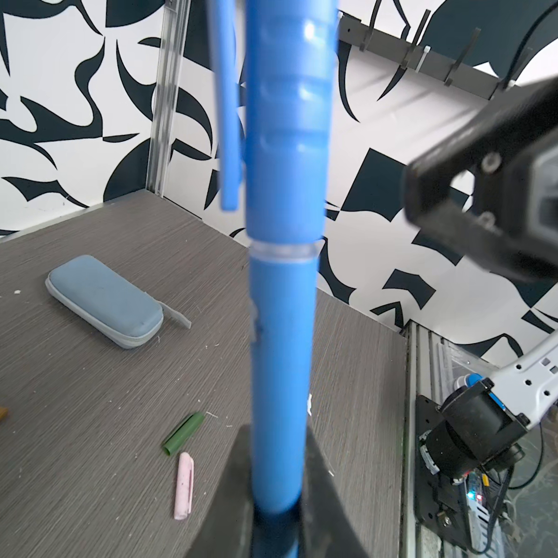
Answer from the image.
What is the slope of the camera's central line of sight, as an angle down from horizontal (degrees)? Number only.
34
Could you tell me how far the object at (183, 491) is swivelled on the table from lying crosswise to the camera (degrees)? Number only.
75
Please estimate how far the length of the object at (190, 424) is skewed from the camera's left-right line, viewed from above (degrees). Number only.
57
